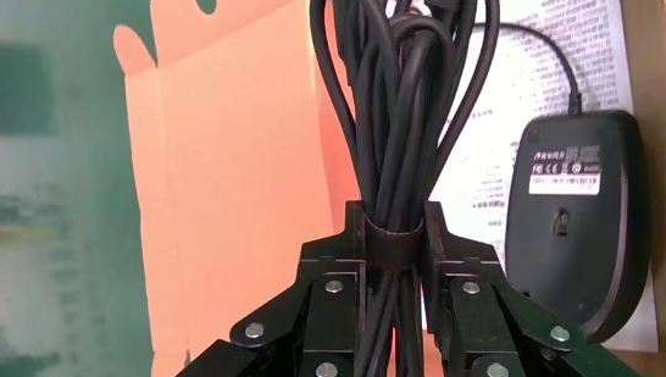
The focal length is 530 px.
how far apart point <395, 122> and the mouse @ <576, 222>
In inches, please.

It's about 4.6 inches.

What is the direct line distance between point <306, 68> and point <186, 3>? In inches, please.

They're about 6.4 inches apart.

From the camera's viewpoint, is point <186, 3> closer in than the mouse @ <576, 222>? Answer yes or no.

No

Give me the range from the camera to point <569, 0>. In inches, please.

About 9.2 inches from the camera.

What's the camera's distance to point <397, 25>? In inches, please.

5.3 inches.

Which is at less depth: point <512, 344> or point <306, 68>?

Point <512, 344> is in front.

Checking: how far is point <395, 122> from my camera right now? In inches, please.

It's about 5.5 inches away.

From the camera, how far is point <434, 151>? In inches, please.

5.8 inches, roughly.

